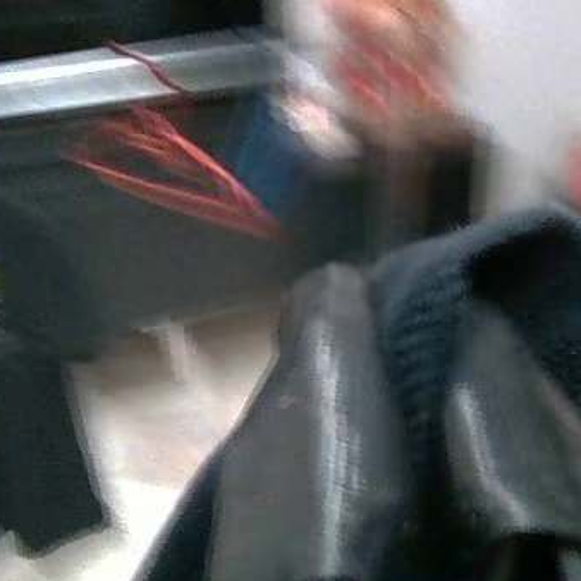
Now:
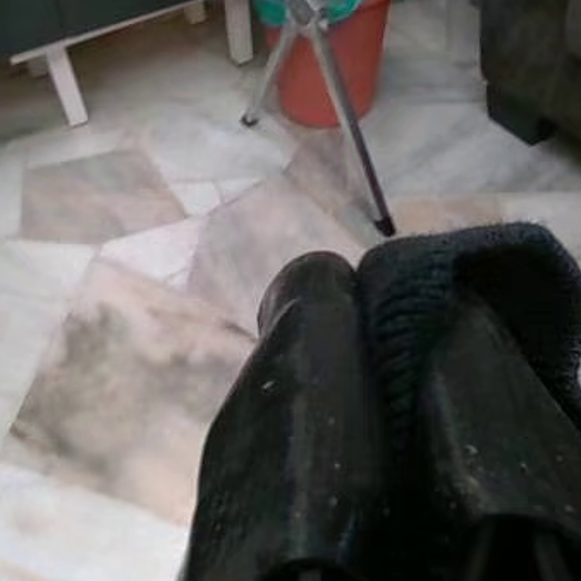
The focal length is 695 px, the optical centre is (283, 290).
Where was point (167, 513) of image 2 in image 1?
out of view
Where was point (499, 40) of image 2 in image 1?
hidden
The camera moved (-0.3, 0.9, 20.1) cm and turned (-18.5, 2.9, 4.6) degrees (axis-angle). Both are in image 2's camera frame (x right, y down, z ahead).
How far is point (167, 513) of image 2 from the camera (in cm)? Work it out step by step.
Same point in image 1: out of view, so can't triangulate
Depth: about 80.0 cm
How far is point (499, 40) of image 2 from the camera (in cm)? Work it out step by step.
Same point in image 1: hidden, so can't triangulate
Depth: about 111.8 cm
